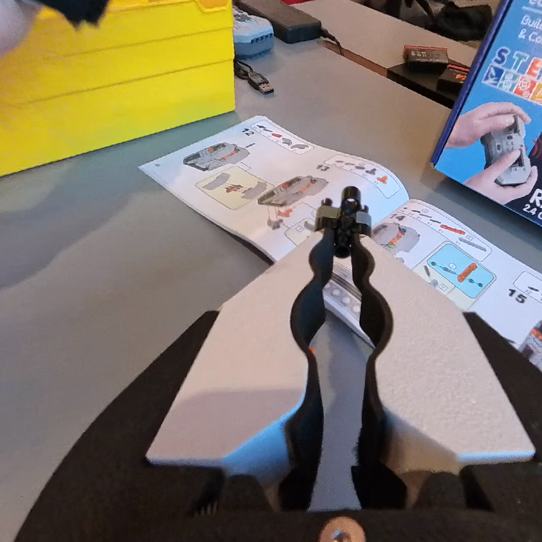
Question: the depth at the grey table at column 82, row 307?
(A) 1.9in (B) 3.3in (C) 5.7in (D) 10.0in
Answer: D

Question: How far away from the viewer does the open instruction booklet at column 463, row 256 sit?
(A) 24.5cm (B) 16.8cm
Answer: A

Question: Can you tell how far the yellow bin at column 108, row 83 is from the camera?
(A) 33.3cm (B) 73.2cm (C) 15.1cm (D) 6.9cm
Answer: A

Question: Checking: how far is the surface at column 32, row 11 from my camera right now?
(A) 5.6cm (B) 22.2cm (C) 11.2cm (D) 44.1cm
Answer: B

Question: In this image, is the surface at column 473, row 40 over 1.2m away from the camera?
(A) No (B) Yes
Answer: B

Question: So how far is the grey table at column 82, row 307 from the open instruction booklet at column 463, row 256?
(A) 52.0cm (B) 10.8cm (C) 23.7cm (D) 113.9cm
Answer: C

